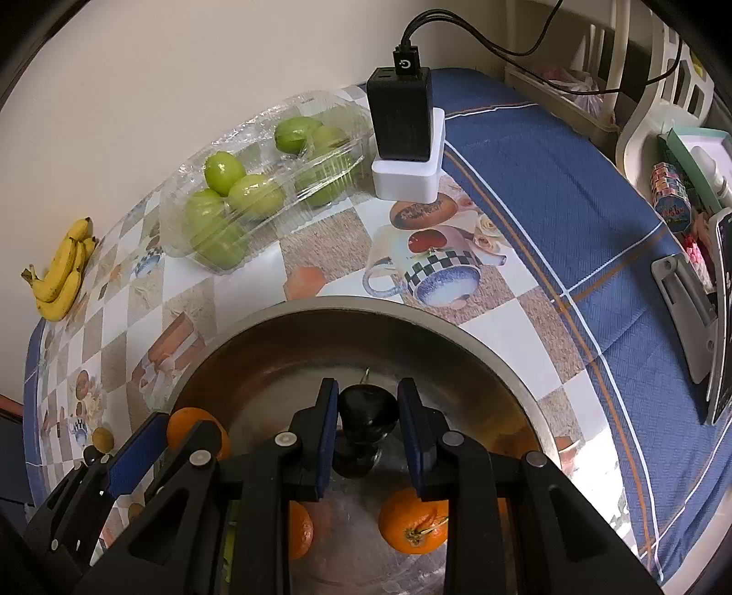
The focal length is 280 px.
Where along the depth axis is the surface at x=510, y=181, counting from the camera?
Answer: 19.3 cm
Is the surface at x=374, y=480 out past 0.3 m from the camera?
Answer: No
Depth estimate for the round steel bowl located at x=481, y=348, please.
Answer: 11.9 cm
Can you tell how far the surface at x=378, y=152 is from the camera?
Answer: 18.4 cm
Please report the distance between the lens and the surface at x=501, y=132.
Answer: 22.1 cm
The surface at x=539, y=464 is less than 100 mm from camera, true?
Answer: Yes
